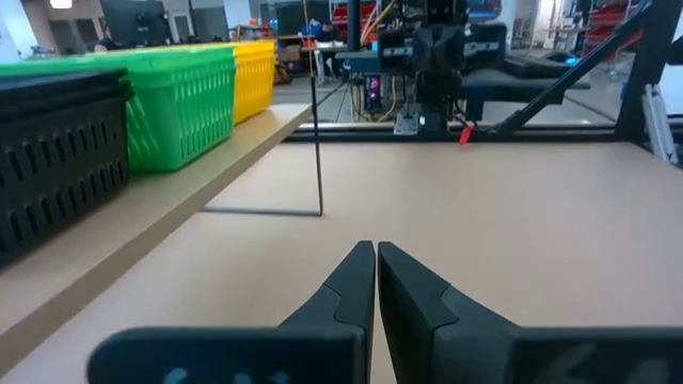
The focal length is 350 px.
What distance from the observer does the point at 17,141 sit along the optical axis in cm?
14.7

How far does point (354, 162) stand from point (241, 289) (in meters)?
0.268

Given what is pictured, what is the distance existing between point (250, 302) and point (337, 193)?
185 millimetres

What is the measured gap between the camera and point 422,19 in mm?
537

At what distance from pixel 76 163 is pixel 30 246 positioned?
0.148ft

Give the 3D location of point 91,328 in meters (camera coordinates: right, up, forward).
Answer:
(-0.203, -0.106, 0.274)

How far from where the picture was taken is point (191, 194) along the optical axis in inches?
8.27

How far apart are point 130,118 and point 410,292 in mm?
224

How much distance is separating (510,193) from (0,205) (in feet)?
1.382

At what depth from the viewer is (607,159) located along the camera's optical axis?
18.14 inches

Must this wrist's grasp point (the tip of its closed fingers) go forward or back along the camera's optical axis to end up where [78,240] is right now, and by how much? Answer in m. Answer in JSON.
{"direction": "forward", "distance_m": 0.057}

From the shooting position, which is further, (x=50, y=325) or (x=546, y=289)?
(x=546, y=289)

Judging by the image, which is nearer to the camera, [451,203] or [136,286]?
[136,286]

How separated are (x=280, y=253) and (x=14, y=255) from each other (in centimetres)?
20.7

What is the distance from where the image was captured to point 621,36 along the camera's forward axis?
1.948 feet

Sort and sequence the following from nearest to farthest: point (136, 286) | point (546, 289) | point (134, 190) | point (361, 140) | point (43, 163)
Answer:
point (43, 163), point (134, 190), point (546, 289), point (136, 286), point (361, 140)

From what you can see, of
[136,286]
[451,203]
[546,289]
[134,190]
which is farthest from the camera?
[451,203]

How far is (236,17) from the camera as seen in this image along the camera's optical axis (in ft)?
12.703

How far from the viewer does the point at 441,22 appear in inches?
20.59

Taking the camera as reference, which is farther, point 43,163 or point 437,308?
point 43,163

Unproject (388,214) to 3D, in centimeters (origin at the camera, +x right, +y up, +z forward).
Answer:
(4.9, -2.1, 38.1)

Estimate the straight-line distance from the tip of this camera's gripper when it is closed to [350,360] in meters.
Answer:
0.075

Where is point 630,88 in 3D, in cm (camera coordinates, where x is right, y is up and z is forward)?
(51.2, 19.3, 61.2)

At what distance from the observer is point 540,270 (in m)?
0.290

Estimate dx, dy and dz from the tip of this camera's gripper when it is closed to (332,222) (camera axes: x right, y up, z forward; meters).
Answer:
(-0.023, -0.010, 0.267)

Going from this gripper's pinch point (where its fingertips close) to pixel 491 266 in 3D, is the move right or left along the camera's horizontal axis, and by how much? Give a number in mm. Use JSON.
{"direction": "right", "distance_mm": 117}

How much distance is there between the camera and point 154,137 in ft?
0.748
